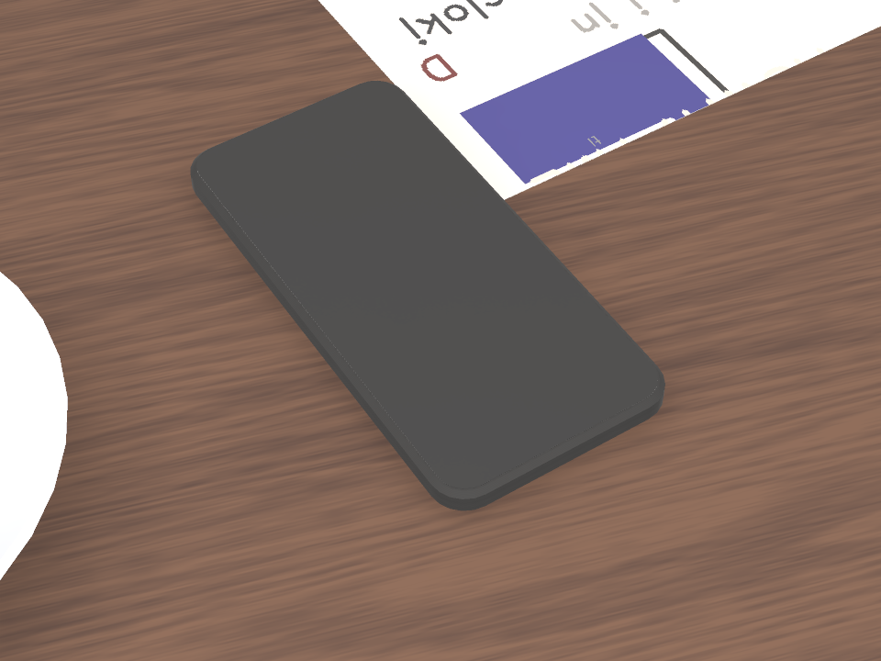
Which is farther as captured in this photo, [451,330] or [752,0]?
[752,0]

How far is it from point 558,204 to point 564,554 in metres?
0.120

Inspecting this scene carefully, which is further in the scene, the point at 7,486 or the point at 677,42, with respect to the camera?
the point at 677,42

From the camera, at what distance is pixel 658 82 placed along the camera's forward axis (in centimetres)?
58.5

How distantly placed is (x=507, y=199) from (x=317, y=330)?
76 mm

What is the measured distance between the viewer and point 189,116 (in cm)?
57.7

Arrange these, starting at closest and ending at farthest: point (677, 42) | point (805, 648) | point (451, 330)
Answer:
point (805, 648), point (451, 330), point (677, 42)

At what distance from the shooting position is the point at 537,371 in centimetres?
50.2

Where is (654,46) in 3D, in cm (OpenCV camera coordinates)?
(6.6, -8.8, 59.6)

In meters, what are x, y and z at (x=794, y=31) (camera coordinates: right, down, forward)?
(0.110, -0.093, 0.600)

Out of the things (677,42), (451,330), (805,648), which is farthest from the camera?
(677,42)

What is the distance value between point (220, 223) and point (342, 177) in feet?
0.121

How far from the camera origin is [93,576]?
1.545ft

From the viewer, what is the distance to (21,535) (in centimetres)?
44.9

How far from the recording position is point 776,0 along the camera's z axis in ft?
2.001

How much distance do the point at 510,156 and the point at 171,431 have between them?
5.33 inches

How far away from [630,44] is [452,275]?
0.385 ft

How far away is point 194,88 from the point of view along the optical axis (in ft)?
1.918

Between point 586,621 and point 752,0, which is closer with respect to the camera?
point 586,621

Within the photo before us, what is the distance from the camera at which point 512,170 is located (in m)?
0.561

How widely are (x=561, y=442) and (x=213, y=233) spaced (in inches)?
4.90

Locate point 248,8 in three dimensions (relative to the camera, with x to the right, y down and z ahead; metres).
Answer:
(-0.061, -0.101, 0.608)

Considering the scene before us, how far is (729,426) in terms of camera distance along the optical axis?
50.0 centimetres
